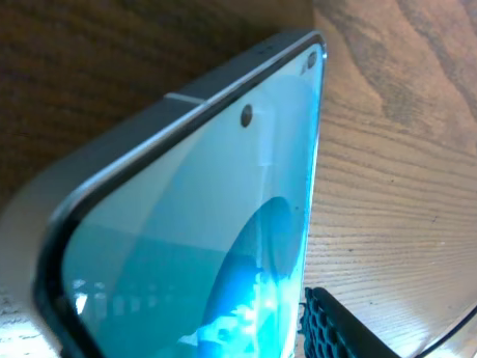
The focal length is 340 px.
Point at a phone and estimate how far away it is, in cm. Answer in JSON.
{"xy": [151, 237], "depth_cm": 6.1}
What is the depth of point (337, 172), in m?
0.109
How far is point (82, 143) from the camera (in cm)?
6.3
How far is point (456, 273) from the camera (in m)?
0.257
